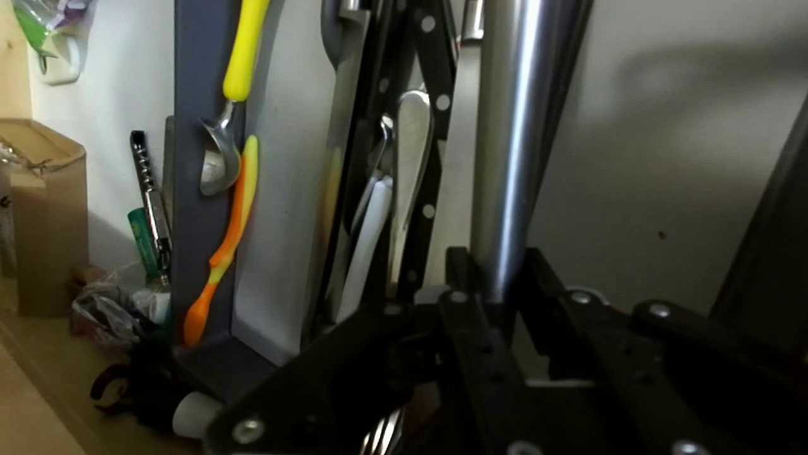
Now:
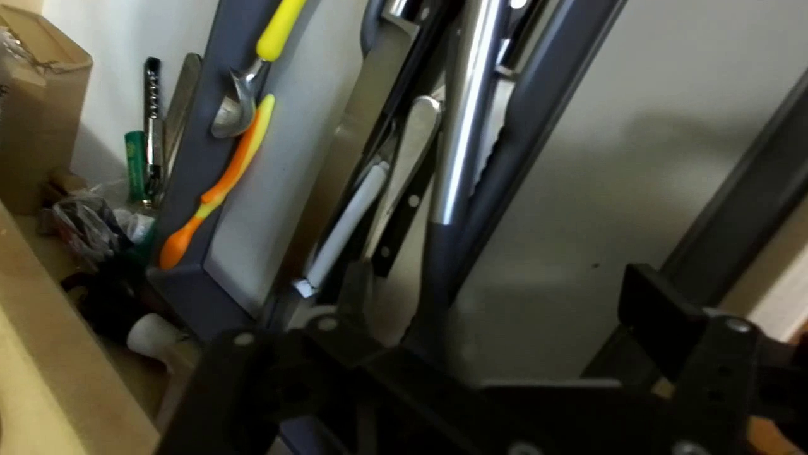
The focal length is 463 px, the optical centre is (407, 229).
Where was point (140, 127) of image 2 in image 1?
[140, 204]
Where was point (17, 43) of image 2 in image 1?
[10, 151]
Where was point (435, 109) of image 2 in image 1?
[426, 102]
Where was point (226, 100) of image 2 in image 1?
[207, 153]
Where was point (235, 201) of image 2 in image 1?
[245, 257]
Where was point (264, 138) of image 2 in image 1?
[257, 183]
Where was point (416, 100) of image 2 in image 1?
[402, 98]
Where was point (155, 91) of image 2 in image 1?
[146, 163]
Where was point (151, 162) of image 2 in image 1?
[157, 236]
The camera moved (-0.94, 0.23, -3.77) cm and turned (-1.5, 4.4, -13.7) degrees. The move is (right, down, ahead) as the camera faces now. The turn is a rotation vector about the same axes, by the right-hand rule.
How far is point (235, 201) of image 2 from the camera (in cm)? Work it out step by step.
In image 1: (245, 257)
Lens distortion: small
Without the rotation = (245, 257) rotated by (1.5, -4.4, 13.7) degrees = (204, 201)
Shift in x = 204 - 235 = -31 px
Pixels from centre = 204 - 407 = -203 px
Depth = (focal length × move right - pixels from centre × move ahead) / shift = (463 × (-0.94) - (-203) × (-3.77)) / (-31) = (-435.22 - 765.31) / (-31) = -1200.53 / (-31) = 38.7 cm
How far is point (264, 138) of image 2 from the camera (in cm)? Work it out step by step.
In image 1: (257, 183)
Lens distortion: small
Without the rotation = (257, 183) rotated by (1.5, -4.4, 13.7) degrees = (234, 130)
Shift in x = 234 - 264 = -30 px
Pixels from centre = 234 - 407 = -173 px
Depth = (focal length × move right - pixels from centre × move ahead) / shift = (463 × (-0.94) - (-173) × (-3.77)) / (-30) = (-435.22 - 652.21) / (-30) = -1087.43 / (-30) = 36.2 cm
